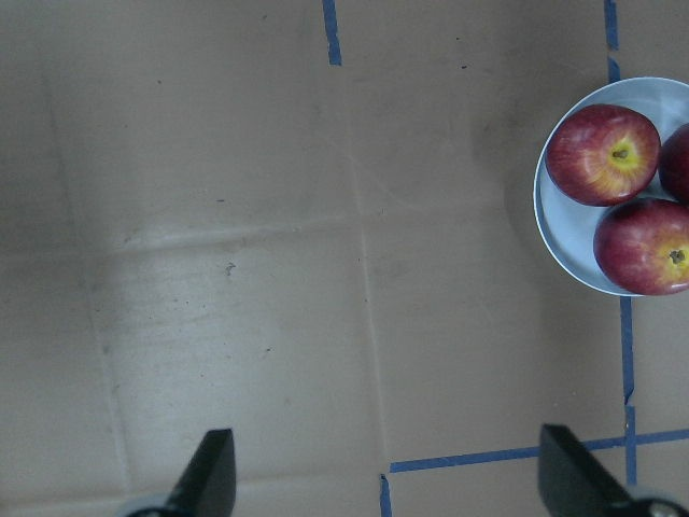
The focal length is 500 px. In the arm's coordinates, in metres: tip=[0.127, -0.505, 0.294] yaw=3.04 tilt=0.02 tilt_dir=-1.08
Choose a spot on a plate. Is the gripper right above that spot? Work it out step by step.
Plate: at (559, 232)
Going straight down, the gripper lands at: (366, 299)
Offset right in the picture: about 0.171 m
Offset up in the picture: about 0.059 m
Picture right, in the arm's axes = (cos(yaw), sin(yaw)) = (cos(3.04), sin(3.04)) = (-0.995, 0.101)
Picture up, in the arm's axes = (-sin(yaw), cos(yaw)) = (-0.101, -0.995)
Move = offset right * picture right + offset up * picture up = 0.171 * (-0.995, 0.101) + 0.059 * (-0.101, -0.995) = (-0.176, -0.041) m
New position = tip + move = (0.127, -0.505) + (-0.176, -0.041) = (-0.049, -0.546) m
Length of the move = sqrt((-0.176)^2 + (-0.041)^2) = 0.181 m
Lined up (within 0.02 m)? 0.181 >= 0.02, so no
